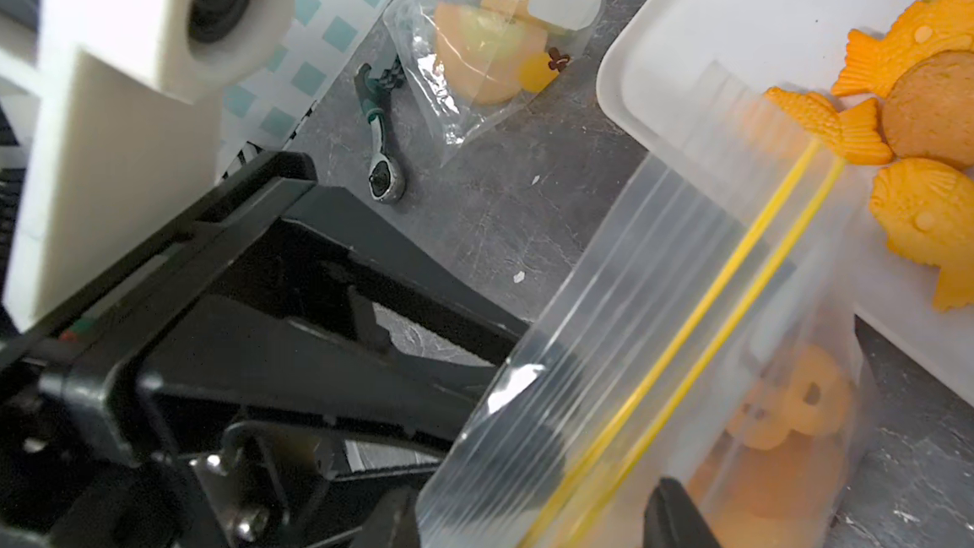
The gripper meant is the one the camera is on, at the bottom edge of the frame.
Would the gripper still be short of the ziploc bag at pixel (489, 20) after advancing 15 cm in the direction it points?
Yep.

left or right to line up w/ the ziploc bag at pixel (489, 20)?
left

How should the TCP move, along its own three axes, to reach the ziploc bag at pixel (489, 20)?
Left by 2.3 cm, up by 3.2 cm, forward by 28.1 cm.

